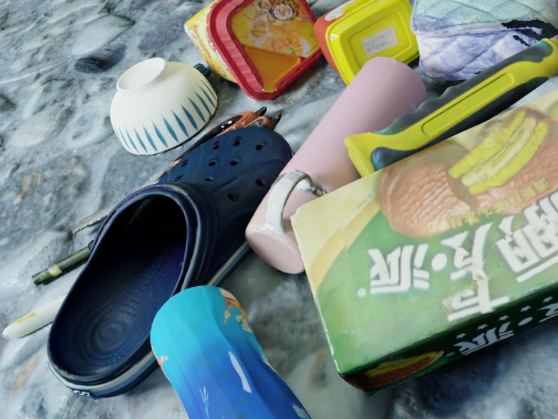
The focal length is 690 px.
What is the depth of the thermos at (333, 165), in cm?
55.0
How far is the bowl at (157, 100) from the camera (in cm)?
74.6
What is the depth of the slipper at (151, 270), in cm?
53.0
